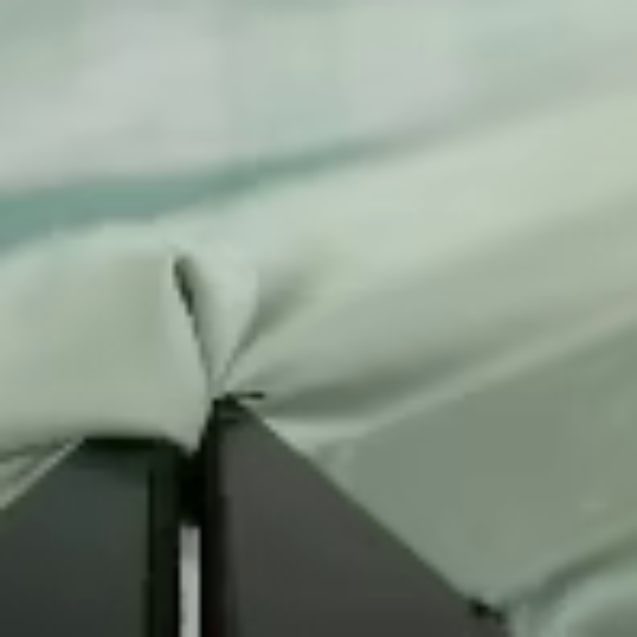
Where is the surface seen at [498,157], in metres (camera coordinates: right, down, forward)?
(0.052, -0.047, 0.454)

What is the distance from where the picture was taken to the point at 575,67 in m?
0.46

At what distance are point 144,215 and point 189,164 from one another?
0.02m

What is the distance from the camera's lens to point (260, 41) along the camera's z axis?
1.364 ft

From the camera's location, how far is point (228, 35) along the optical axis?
412mm

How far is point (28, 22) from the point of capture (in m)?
0.39

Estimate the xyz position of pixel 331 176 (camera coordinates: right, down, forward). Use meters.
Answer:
(0.004, -0.040, 0.432)

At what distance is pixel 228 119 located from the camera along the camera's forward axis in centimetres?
41.4

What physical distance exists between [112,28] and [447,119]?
10.3 cm

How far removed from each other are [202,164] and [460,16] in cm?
9.0

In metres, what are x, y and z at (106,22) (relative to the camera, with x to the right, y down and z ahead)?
(-0.055, -0.077, 0.396)

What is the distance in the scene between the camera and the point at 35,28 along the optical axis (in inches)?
15.28

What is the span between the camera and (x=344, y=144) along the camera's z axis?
430mm

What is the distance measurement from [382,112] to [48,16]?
100 mm

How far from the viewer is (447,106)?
444 mm

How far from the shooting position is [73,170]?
0.40 m
